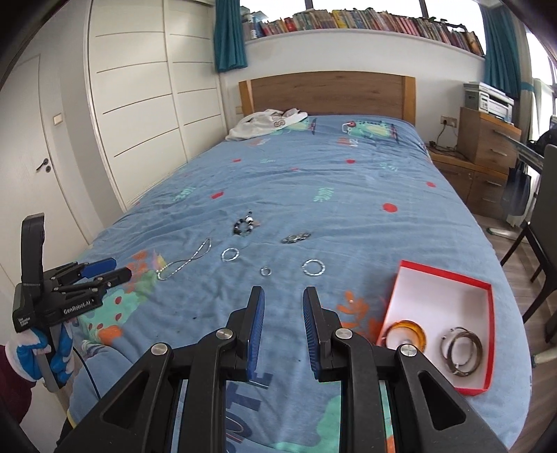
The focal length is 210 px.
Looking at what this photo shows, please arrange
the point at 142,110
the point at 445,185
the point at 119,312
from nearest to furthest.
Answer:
the point at 119,312
the point at 445,185
the point at 142,110

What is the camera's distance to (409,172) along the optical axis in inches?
29.77

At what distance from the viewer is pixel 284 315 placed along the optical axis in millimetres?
334

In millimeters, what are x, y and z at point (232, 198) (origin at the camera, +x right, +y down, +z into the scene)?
(-163, -125, 668)

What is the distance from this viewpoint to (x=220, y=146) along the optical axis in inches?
53.57

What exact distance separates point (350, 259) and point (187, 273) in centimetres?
35.0

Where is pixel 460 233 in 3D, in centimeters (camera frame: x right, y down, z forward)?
(46.3, -1.0, 42.2)

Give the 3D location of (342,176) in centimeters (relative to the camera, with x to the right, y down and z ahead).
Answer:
(21.3, -22.0, 73.8)

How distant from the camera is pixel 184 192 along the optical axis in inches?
30.87

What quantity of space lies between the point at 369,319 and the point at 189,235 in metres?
0.474

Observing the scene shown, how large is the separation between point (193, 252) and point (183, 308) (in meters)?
0.160

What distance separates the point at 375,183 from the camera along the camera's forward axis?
68.4 cm

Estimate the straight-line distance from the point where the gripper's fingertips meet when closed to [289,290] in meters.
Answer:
0.250

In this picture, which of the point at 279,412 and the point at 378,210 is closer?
the point at 279,412

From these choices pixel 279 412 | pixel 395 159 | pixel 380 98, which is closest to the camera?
pixel 279 412

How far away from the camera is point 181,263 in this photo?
462 mm

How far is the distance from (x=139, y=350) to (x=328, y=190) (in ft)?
2.154

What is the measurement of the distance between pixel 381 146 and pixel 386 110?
677mm

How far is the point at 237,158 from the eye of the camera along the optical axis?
1037 millimetres

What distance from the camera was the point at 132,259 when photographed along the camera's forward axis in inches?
19.66

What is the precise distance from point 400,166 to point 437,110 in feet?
3.949

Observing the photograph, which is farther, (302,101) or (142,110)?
(302,101)

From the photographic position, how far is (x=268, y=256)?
17.43 inches

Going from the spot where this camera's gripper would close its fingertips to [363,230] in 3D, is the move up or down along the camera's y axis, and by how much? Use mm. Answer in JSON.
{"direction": "up", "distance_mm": 54}

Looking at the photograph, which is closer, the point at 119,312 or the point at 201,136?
the point at 119,312

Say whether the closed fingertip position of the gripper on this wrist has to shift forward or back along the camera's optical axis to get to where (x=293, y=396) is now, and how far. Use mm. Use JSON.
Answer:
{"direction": "forward", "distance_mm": 103}

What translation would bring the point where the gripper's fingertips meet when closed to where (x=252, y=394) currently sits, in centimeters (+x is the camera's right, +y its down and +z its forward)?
(-4.4, 18.3, 11.1)
